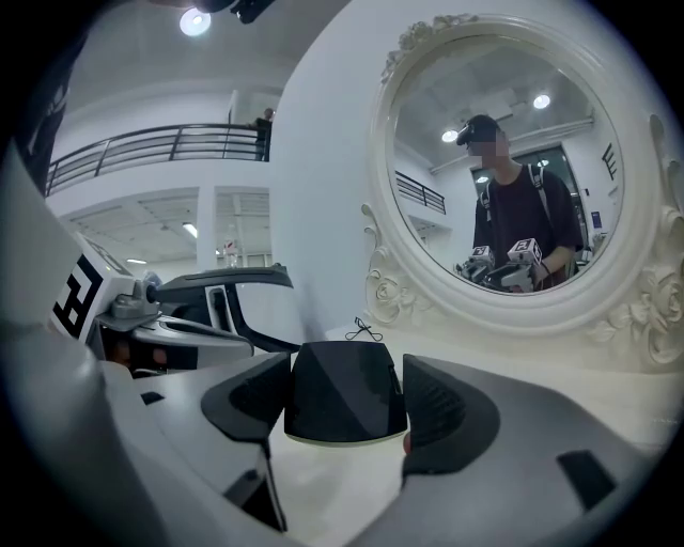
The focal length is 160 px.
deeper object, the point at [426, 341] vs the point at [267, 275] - The point at [267, 275].
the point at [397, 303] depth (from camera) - 35.4cm.
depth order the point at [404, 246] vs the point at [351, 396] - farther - The point at [404, 246].
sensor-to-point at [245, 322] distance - 54.2cm.
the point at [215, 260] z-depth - 173.2cm.
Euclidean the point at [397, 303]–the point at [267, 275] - 53.2cm.
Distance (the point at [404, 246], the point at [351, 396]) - 29.4cm.
